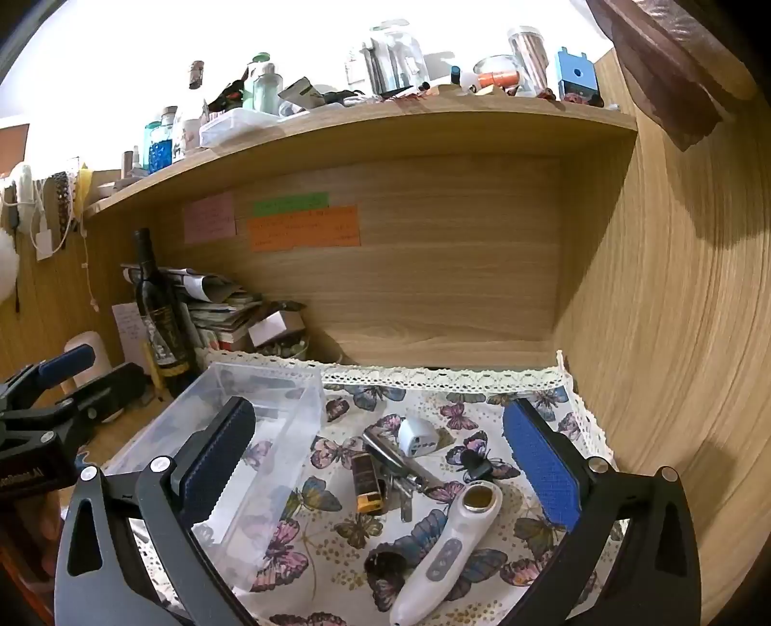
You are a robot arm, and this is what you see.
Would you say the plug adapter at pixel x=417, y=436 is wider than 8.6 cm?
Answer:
No
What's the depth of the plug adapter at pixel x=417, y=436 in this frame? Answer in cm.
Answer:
Roughly 29.4 cm.
